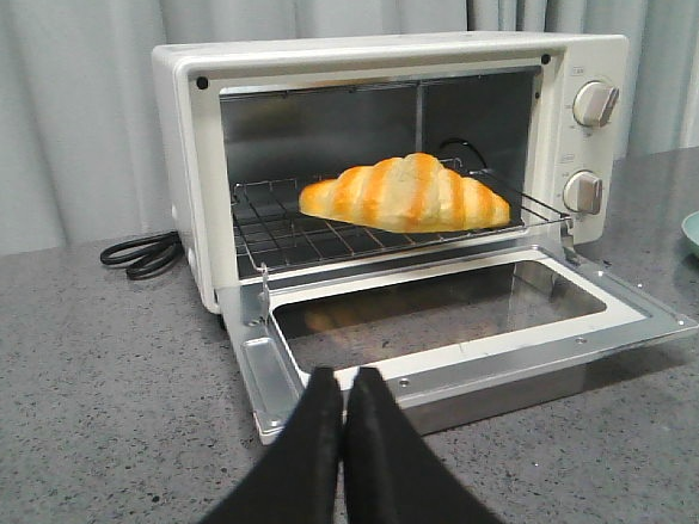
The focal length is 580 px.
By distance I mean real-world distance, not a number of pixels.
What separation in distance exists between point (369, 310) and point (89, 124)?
0.371 m

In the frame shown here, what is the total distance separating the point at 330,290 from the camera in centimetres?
42.8

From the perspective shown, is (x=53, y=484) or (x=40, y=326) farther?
(x=40, y=326)

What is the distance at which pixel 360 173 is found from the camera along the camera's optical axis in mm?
432

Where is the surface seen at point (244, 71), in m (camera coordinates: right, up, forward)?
(-0.067, 0.122, 0.372)

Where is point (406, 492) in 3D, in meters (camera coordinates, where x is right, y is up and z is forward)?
(0.007, -0.026, 0.069)

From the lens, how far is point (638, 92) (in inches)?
35.50

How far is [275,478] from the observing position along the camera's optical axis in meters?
0.072

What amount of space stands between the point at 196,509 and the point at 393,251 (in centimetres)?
24.7

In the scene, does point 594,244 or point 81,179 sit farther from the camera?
point 81,179

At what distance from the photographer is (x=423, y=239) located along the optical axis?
48.1cm

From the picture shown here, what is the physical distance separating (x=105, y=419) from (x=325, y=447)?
12.63 inches

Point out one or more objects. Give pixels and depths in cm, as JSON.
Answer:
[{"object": "cream-white oven", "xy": [196, 170], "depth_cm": 38.4}]

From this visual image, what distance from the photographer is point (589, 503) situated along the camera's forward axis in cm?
29.2

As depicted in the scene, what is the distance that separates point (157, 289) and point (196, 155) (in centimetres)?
18.8

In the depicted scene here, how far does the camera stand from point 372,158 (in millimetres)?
647

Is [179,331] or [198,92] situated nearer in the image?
[198,92]

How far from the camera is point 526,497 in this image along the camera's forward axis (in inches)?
11.66
